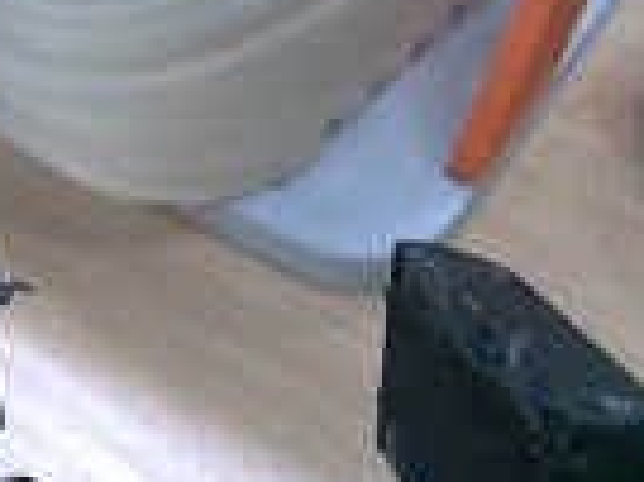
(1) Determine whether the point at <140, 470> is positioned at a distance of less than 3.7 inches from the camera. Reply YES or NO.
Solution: NO
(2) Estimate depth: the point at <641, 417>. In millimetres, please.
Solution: About 76 millimetres
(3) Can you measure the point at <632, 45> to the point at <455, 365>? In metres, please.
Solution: About 0.201 metres
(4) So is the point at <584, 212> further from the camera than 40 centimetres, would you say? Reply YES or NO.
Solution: NO
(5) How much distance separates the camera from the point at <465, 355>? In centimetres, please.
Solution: About 8.8 centimetres
